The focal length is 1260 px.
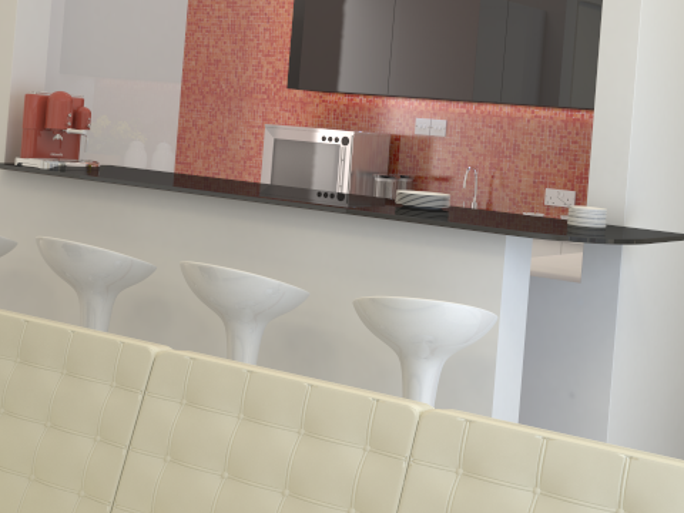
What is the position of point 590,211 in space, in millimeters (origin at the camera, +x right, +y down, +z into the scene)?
(888, -158, 4469)

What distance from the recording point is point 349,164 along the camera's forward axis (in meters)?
7.85

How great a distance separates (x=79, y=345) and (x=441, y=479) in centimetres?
114

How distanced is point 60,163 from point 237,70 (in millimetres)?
3655

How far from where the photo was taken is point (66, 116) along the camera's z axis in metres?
5.47

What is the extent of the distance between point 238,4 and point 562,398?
500cm

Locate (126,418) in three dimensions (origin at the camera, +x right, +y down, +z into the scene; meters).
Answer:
(-0.53, 0.39, 3.21)

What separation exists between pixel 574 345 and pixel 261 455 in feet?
6.89

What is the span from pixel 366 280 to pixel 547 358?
81cm

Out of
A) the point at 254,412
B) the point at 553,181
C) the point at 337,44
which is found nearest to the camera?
the point at 254,412

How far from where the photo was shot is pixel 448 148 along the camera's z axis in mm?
7959

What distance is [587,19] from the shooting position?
695cm

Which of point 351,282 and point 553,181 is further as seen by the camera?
point 553,181

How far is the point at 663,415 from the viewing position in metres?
5.14

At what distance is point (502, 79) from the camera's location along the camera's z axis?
24.0ft

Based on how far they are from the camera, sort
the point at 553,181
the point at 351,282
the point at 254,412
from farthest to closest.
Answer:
1. the point at 553,181
2. the point at 351,282
3. the point at 254,412

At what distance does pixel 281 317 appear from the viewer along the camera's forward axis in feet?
15.7

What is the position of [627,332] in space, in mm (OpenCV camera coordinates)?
(1078, 288, 4754)

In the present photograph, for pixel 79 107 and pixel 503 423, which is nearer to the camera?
pixel 503 423

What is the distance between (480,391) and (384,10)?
158 inches

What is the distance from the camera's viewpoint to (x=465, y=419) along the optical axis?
269 centimetres

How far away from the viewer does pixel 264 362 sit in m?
4.85
